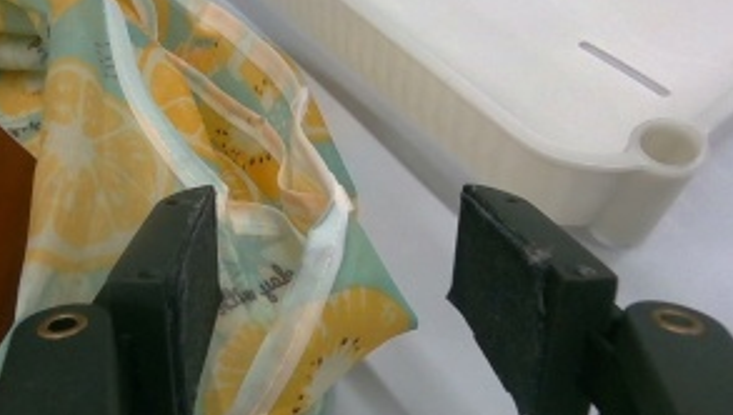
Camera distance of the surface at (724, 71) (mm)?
Approx. 193 mm
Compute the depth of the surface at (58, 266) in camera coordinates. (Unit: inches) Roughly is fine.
Approx. 4 in
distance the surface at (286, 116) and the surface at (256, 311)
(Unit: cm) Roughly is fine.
Approx. 6 cm
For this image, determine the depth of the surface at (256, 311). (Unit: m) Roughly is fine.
Approx. 0.12 m
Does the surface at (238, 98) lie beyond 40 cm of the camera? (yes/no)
No
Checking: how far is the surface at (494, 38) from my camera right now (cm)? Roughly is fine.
Approx. 21 cm
